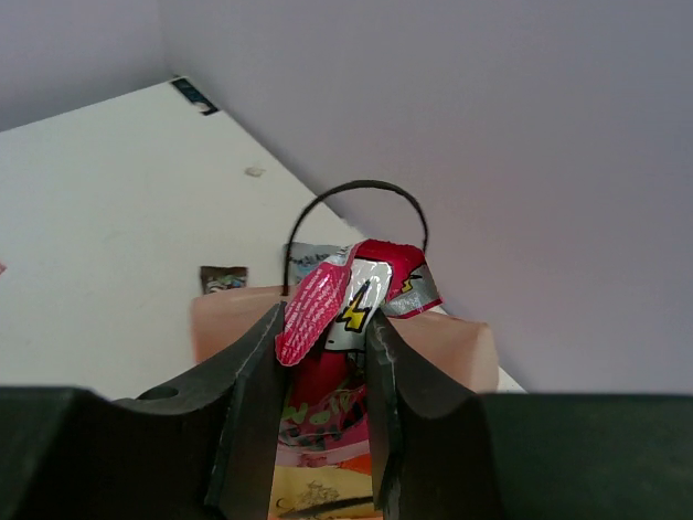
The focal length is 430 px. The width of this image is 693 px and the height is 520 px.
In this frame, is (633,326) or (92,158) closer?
(633,326)

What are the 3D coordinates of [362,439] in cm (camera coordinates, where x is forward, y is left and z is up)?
(14.1, -0.5, -5.9)

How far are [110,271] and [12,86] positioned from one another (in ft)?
1.174

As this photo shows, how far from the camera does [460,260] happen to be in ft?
1.884

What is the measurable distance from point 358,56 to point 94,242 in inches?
16.48

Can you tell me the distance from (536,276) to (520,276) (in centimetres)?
2.1

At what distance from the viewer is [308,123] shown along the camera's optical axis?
0.651 meters

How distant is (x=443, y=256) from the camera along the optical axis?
0.594 m

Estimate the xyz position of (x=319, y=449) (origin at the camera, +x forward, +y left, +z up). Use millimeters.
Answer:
(144, 9, -64)

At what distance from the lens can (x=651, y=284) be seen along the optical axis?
41.4 centimetres

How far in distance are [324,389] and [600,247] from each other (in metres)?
0.405

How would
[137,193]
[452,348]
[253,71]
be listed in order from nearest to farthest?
[452,348], [137,193], [253,71]

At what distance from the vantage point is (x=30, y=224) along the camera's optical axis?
56.7cm

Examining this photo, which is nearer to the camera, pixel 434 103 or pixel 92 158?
pixel 434 103

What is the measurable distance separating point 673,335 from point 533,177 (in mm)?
208

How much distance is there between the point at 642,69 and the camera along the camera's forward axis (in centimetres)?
34.1

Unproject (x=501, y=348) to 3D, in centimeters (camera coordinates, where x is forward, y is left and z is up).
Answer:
(59.9, -21.6, -12.3)

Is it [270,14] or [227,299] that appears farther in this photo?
[270,14]

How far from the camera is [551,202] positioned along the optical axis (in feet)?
1.467

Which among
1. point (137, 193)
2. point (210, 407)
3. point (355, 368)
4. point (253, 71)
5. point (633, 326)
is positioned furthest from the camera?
point (253, 71)

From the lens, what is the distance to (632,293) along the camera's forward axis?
16.97 inches

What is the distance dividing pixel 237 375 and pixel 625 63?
40.2 cm

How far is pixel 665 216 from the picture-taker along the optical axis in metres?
0.379
